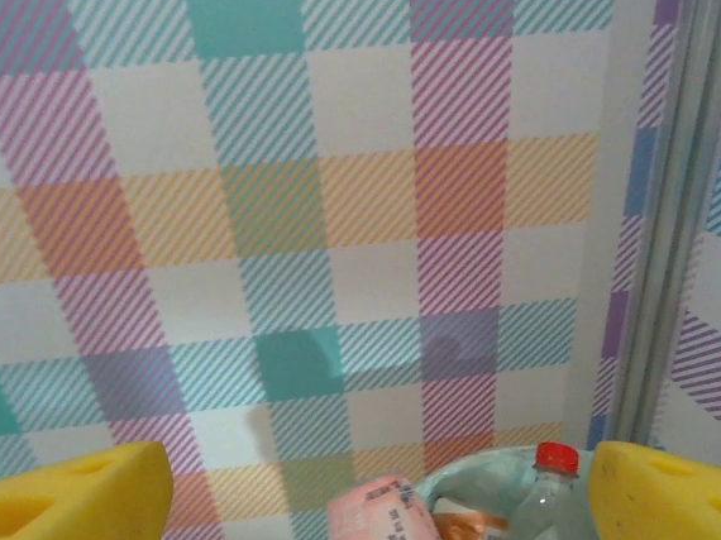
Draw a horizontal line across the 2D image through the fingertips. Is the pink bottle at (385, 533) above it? no
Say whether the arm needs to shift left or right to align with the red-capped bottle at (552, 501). right
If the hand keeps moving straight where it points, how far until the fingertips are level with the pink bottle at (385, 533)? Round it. 13 centimetres
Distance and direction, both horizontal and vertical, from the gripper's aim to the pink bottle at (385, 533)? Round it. right 1 centimetre; down 19 centimetres
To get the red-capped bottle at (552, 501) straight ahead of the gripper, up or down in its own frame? down
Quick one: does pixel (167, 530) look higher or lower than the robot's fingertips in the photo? lower
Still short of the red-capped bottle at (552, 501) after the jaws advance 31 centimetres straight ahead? no
